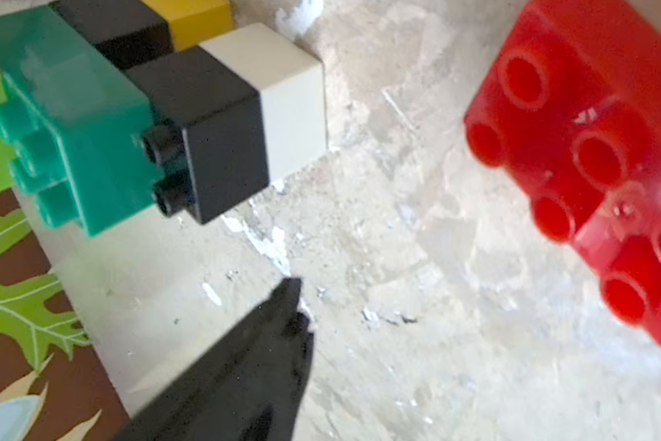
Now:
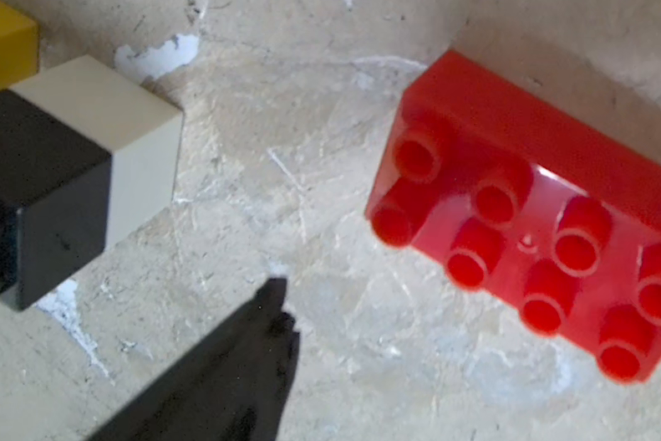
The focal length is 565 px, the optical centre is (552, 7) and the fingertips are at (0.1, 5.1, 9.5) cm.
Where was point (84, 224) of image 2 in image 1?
[250, 158]
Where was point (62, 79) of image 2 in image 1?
[233, 35]
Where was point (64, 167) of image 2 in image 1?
[219, 98]
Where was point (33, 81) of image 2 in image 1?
[215, 39]
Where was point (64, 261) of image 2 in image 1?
[239, 190]
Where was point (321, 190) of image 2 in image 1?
[426, 127]
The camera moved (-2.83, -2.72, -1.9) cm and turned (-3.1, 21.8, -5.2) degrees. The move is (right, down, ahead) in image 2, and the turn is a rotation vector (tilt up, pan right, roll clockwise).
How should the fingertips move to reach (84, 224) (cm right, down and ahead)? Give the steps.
In image 1: (250, 158)
Lens distortion: small
With the camera's turn undone = (250, 158) rotated by (3.1, -21.8, 5.2) degrees = (-129, 125)
Parallax in x = -129 - 84 = -213 px
Pixels from centre = -129 - 552 = -681 px
Depth = (focal length * move right - pixels from centre * move ahead) / parallax = (565 * (-2.83) - (-681) * (-1.9)) / (-213) = (-1598.95 - 1293.9) / (-213) = -2892.85 / (-213) = 13.6 cm
Right of the camera ~ -11.3 cm
Down from the camera ~ 4.9 cm
Offset = (right, down, depth) - fingertips = (-11.3, 4.9, 13.6) - (0.1, 5.1, 9.5) = (-11.4, -0.2, 4.1) cm
Between the fingers? no
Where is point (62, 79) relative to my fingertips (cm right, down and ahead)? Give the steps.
In image 1: (233, 35)
Lens distortion: small
With the camera's turn undone = (233, 35) rotated by (3.1, -21.8, 5.2) degrees = (-152, -44)
Parallax in x = -152 - 62 = -214 px
Pixels from centre = -152 - 552 = -704 px
Depth = (focal length * move right - pixels from centre * move ahead) / parallax = (565 * (-2.83) - (-704) * (-1.9)) / (-214) = (-1598.95 - 1337.6) / (-214) = -2936.55 / (-214) = 13.7 cm
Right of the camera = (x - centre x) * depth / focal length = (62 - 552) * 13.7 / 565 = -11.9 cm
Down from the camera = (y - centre y) * depth / focal length = (79 - 7) * 13.7 / 565 = 1.7 cm
Offset = (right, down, depth) - fingertips = (-11.9, 1.7, 13.7) - (0.1, 5.1, 9.5) = (-12.0, -3.4, 4.2) cm
Between the fingers? no
